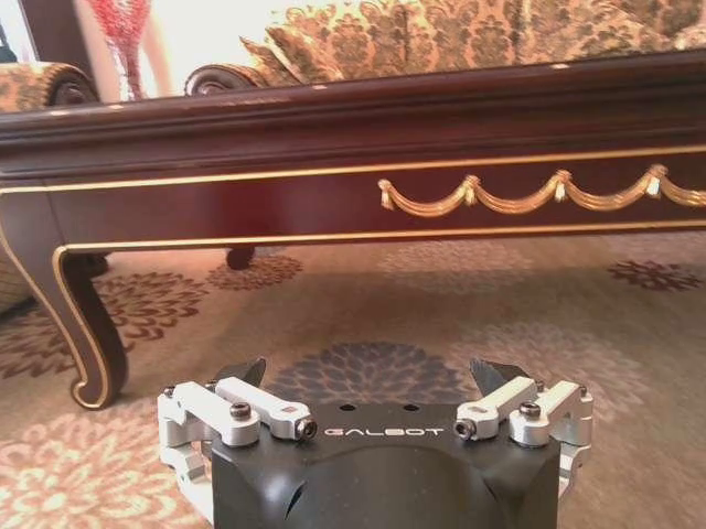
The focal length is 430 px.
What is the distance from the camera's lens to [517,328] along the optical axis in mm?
926

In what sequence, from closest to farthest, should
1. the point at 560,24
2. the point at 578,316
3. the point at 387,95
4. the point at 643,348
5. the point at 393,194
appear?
the point at 387,95 → the point at 393,194 → the point at 643,348 → the point at 578,316 → the point at 560,24

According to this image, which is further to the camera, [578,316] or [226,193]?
[578,316]

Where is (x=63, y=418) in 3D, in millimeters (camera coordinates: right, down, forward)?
(-510, 272, 766)

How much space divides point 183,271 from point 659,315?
4.338 feet

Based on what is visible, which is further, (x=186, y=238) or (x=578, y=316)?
(x=578, y=316)

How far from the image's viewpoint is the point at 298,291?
3.954ft

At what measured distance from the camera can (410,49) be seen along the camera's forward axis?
6.812 feet

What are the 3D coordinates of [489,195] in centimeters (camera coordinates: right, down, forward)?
(18.0, -9.1, 54.9)

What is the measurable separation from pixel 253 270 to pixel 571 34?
1.686 meters

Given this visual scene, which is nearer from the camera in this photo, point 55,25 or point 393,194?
point 393,194

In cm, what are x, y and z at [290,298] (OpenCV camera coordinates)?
(-15.5, 8.5, 116.9)

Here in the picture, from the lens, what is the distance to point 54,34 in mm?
2334

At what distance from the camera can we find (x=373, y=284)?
3.988ft

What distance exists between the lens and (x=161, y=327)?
1.063 meters

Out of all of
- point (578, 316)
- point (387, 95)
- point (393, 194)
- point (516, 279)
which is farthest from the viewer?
point (516, 279)

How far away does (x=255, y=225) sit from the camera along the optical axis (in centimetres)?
60.6

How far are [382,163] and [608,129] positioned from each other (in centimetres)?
26.5

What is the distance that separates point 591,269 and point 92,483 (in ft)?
4.012

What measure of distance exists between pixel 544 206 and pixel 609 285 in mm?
679

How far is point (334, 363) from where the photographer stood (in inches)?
34.10

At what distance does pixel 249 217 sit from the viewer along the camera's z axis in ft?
1.976

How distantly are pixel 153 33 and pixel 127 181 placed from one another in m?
2.407
